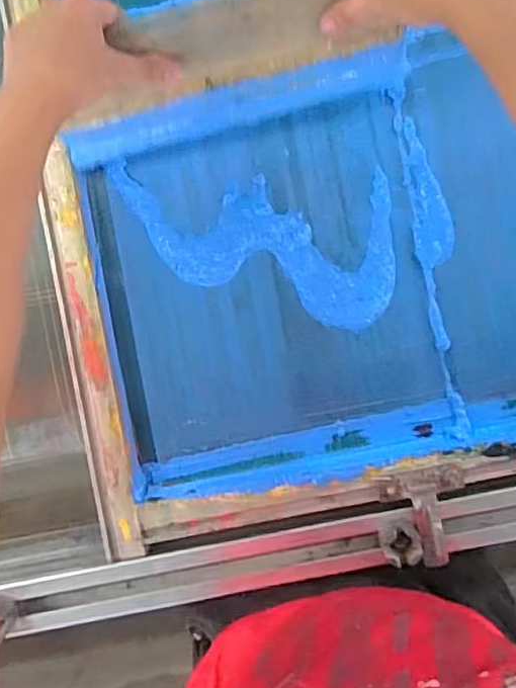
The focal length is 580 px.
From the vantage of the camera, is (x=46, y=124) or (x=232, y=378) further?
(x=232, y=378)

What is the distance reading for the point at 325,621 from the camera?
422mm

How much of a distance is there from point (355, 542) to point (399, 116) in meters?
0.436

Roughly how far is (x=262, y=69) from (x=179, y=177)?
146mm

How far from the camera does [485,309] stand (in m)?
0.586

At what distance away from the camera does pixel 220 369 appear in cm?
60.9

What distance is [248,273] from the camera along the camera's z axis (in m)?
0.589

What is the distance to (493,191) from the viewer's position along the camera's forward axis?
0.566 m

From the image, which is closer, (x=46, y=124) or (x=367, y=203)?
(x=46, y=124)

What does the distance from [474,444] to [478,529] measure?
9.1 centimetres

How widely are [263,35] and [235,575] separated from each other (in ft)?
1.711

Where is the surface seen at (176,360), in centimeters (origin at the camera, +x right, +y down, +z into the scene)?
(-8.4, 1.4, 60.8)

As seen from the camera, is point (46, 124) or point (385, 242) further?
point (385, 242)

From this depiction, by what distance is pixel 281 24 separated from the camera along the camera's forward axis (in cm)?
43.9

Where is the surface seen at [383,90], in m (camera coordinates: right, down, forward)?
(0.128, -0.258, 0.554)

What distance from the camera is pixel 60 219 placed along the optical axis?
56.2 centimetres

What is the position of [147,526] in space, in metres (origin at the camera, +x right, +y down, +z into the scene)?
(-0.108, 0.175, 0.594)

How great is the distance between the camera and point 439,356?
0.591 metres

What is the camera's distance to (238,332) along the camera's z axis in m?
0.602

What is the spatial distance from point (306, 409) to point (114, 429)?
0.193 m

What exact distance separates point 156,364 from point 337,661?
33.1 centimetres
